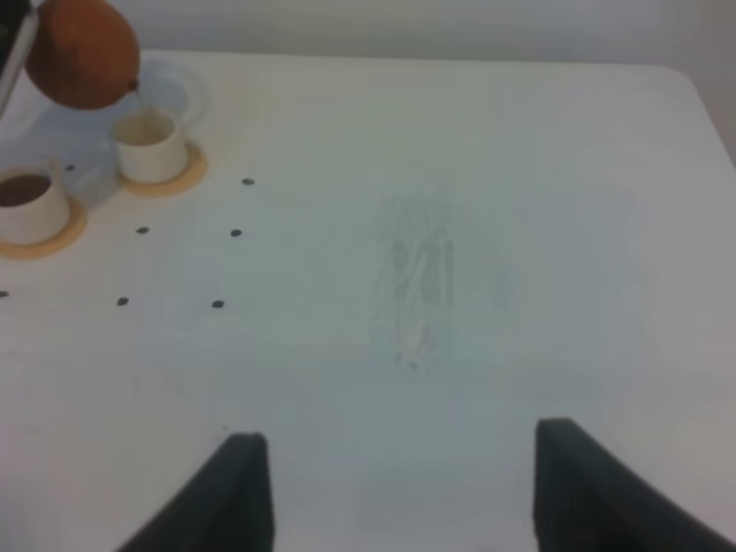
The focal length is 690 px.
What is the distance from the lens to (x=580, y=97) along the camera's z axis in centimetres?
63.8

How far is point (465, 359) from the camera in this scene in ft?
1.426

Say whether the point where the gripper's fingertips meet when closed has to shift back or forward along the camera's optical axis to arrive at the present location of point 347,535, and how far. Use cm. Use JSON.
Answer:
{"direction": "forward", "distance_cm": 23.9}

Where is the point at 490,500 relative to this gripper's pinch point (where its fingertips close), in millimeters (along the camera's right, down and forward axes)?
(62, 86, 251)

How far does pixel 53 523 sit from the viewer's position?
0.363 meters

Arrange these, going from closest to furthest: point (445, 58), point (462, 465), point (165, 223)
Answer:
1. point (462, 465)
2. point (165, 223)
3. point (445, 58)

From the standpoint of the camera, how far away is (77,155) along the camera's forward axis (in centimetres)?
58.5

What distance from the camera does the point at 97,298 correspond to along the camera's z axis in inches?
18.67

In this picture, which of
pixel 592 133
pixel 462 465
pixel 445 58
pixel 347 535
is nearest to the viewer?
pixel 347 535

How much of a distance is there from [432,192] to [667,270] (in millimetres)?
180

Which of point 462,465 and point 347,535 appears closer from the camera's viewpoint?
point 347,535

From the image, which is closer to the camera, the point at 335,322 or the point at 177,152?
the point at 335,322

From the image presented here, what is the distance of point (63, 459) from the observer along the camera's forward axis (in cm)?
38.9

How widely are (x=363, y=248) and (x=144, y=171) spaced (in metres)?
0.184

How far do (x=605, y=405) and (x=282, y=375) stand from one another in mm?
194

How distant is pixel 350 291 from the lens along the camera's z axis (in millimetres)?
476

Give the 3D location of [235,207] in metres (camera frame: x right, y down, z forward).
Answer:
(-0.101, -0.057, 0.538)

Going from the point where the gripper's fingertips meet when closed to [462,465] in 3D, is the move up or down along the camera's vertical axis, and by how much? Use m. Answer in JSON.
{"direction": "down", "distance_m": 0.072}

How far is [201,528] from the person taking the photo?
0.086 m

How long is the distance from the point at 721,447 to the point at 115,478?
0.336m

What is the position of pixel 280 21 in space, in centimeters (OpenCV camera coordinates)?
(-8.8, -26.6, 71.7)

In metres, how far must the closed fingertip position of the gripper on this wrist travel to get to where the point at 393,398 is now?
0.298

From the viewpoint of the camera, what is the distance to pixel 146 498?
1.223 feet

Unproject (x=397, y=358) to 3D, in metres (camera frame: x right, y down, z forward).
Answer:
(0.020, 0.049, 0.436)

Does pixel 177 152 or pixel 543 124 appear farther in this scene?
pixel 543 124

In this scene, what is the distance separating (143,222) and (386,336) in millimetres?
215

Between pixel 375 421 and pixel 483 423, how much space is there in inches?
2.47
